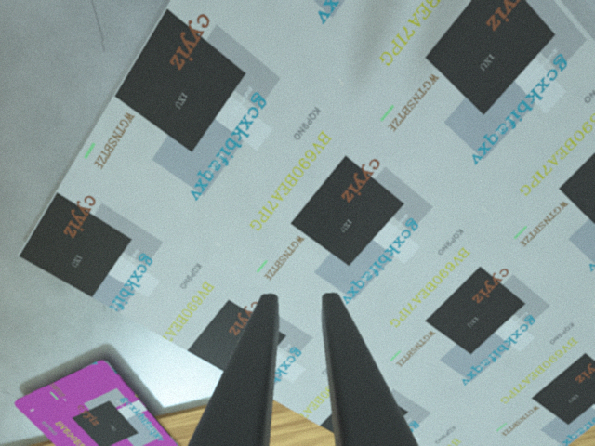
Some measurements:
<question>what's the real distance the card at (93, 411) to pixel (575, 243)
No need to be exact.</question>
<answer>247 millimeters</answer>
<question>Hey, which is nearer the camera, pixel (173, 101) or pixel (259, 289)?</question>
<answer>Pixel (173, 101)</answer>
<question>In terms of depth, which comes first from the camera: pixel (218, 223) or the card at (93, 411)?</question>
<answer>Pixel (218, 223)</answer>
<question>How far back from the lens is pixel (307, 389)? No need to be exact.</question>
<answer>177 millimeters</answer>
